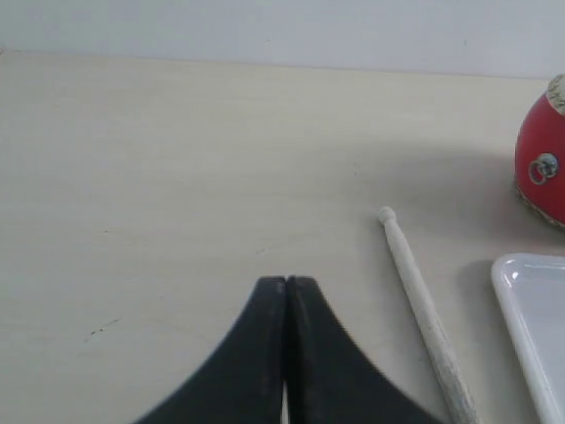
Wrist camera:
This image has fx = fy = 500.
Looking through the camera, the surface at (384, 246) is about 401 millimeters away.
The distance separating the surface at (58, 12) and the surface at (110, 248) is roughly 425 millimeters.
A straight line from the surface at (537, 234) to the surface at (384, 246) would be 135 millimeters long.
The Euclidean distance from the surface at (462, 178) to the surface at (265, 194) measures 194 millimeters.
